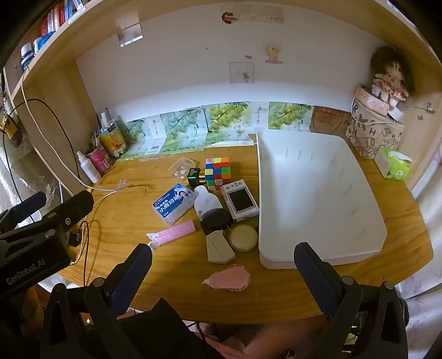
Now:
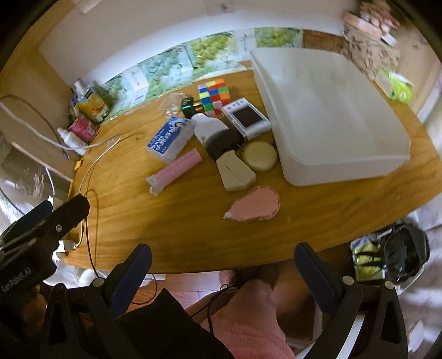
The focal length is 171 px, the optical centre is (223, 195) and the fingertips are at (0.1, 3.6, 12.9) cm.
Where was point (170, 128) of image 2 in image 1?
[174, 195]
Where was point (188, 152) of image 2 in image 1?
[185, 222]
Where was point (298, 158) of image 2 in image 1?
[265, 255]
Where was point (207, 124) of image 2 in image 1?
[206, 199]
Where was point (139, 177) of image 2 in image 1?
[140, 228]
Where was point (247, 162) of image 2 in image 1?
[231, 242]
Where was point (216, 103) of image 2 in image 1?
[218, 181]
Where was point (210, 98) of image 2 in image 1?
[214, 176]
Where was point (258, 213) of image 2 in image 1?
[230, 286]
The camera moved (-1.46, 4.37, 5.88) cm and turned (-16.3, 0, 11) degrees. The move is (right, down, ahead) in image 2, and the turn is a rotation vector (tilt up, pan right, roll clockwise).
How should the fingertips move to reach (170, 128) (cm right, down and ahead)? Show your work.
In image 1: (174, 195)
Lens distortion: too large to triangulate
Depth by eye ≈ 29.0 cm
Right of the camera ≈ -10.0 cm
Down from the camera ≈ -12.4 cm
Offset = (right, down, depth) - fingertips = (-10.0, -12.4, 29.0) - (0.1, 3.6, 12.9) = (-10.1, -16.0, 16.1) cm
Is that point where the fingertips would close? no
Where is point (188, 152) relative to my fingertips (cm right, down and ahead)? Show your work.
In image 1: (185, 222)
Lens distortion: too large to triangulate
Depth by eye ≈ 30.4 cm
Right of the camera ≈ -6.5 cm
Down from the camera ≈ -7.9 cm
Offset = (right, down, depth) - fingertips = (-6.5, -7.9, 30.4) - (0.1, 3.6, 12.9) = (-6.6, -11.5, 17.5) cm
Is that point where the fingertips would close? no
